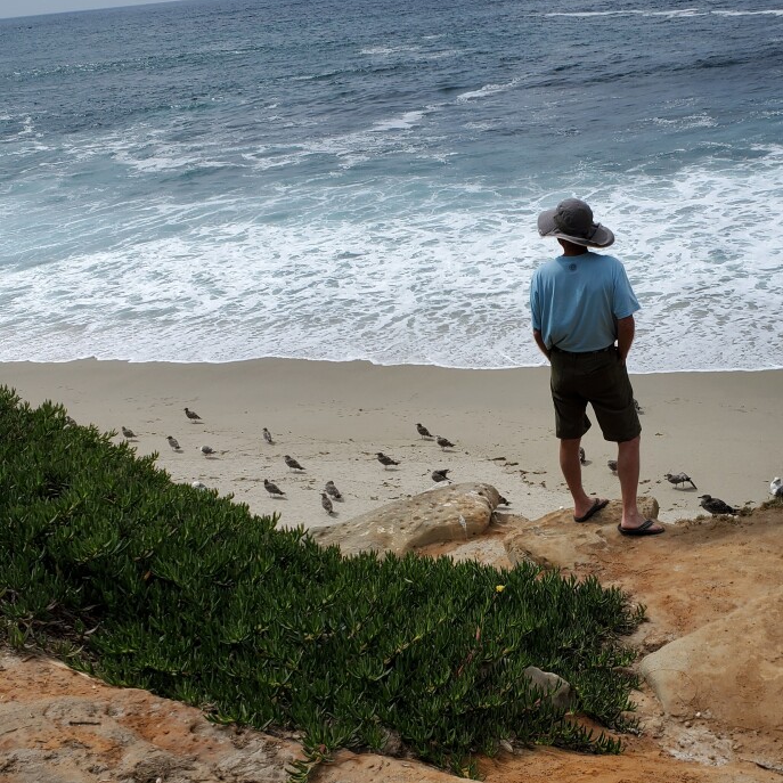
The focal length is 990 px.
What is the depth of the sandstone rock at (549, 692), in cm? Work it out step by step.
Opposite edges: (525, 668), (571, 709)
True size ≈ 27.4 cm
Size in pixels = √((571 − 525)² + (709 − 668)²) = 62 px
Distance from the camera = focal length × true size / size in pixels = 990 × 27.4 / 62 = 437.5 cm
